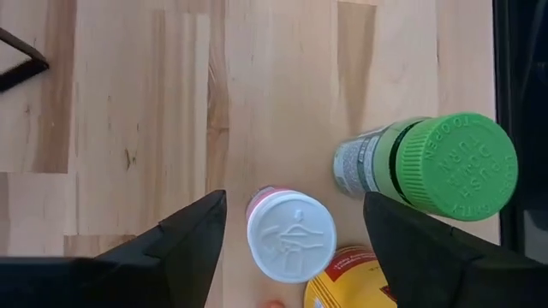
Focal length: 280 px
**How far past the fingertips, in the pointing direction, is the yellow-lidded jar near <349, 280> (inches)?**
1.2 inches.

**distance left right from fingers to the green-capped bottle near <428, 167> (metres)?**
0.050 metres right.

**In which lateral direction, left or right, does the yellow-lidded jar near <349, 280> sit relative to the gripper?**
Right.

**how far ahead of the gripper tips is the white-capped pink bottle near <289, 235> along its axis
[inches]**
0.2 inches.

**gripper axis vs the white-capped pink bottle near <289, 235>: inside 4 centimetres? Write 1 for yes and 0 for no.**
1

